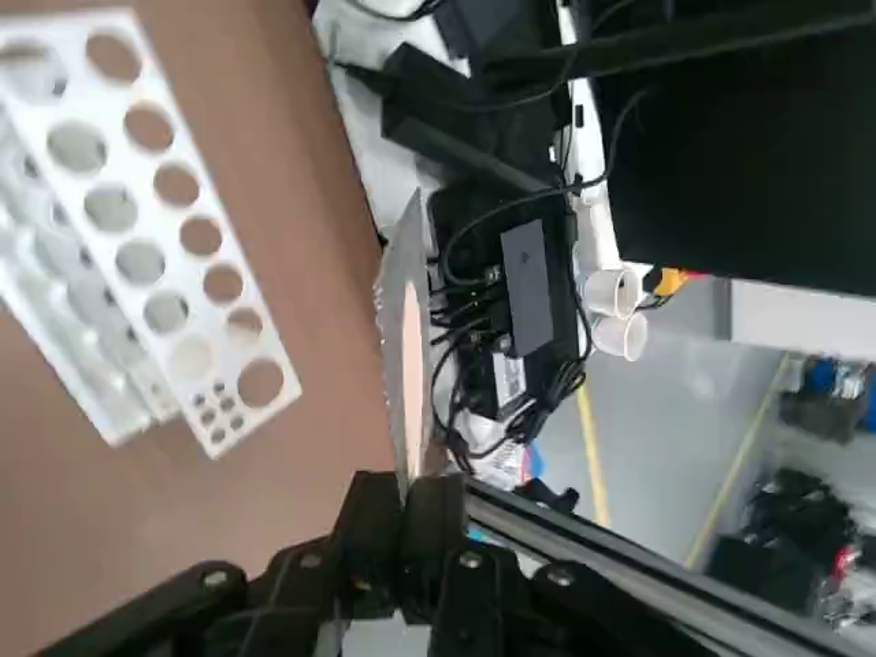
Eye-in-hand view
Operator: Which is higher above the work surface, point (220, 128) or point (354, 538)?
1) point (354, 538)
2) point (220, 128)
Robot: 1
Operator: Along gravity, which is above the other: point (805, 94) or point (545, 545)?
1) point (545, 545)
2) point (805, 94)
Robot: 2
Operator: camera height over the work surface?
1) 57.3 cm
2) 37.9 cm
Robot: 2
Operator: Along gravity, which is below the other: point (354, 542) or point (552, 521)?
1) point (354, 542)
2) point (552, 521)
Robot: 2
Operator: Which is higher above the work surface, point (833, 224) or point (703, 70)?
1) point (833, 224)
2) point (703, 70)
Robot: 1
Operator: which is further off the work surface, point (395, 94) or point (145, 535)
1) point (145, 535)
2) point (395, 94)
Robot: 2
